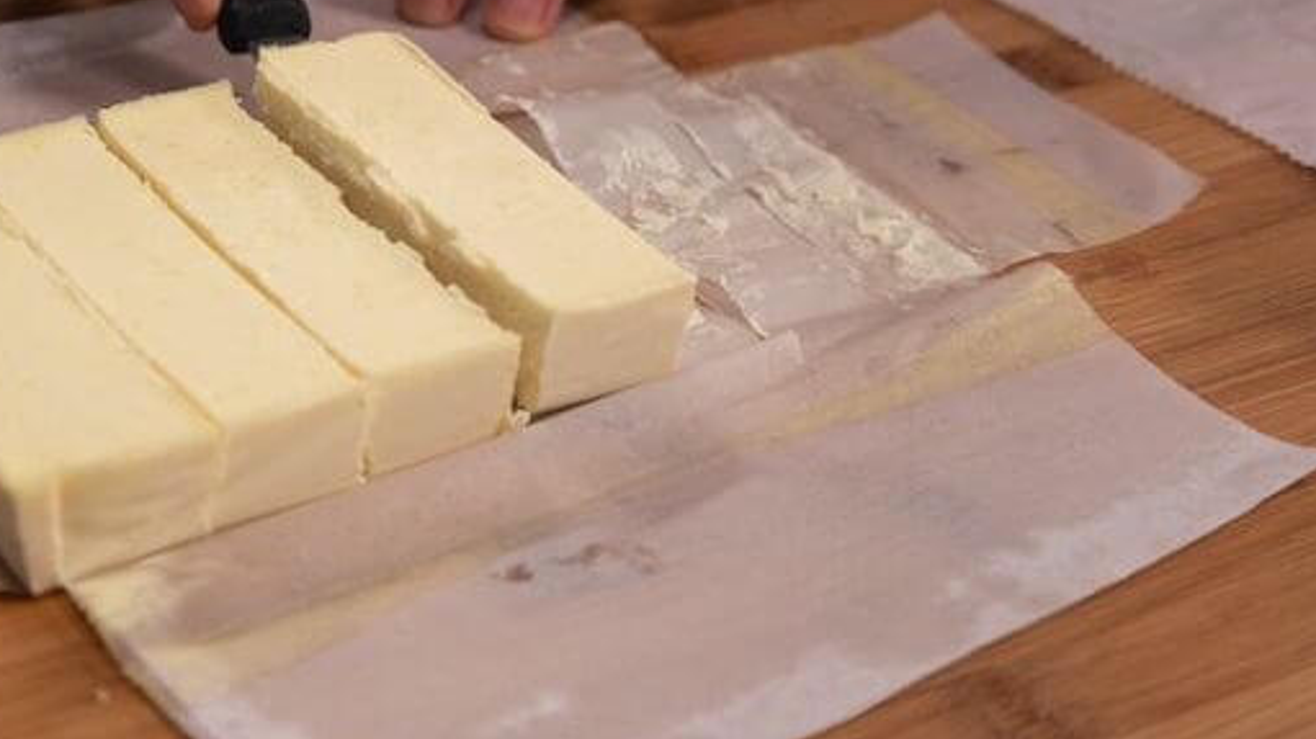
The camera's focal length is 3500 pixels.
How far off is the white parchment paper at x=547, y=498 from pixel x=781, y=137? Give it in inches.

Estimated: 5.4 inches.

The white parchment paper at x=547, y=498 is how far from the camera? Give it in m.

Roughly 0.654 metres.

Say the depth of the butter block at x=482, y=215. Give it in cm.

Depth: 68.0 centimetres.

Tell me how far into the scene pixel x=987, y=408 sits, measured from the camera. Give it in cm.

Close to 67.9 centimetres.

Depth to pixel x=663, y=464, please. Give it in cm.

Around 66.4 centimetres.

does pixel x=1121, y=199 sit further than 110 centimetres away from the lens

No.

